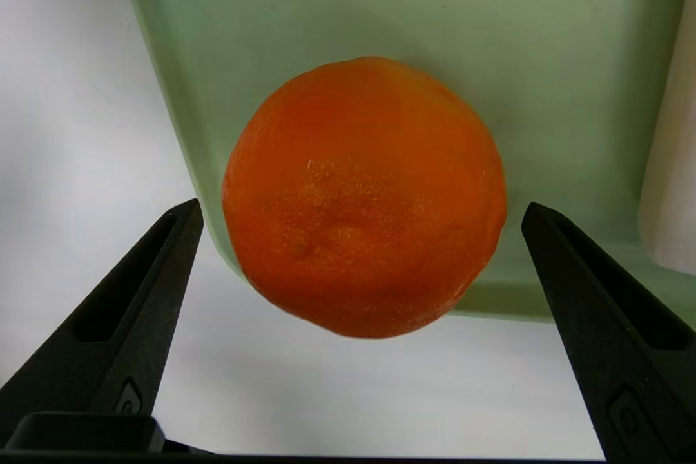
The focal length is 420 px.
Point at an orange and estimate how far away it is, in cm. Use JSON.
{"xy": [363, 187], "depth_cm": 8.3}
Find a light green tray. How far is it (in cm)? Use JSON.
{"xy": [555, 63], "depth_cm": 11.7}
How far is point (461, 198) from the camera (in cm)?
8.6
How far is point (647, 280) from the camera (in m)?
0.134
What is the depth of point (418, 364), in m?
0.194
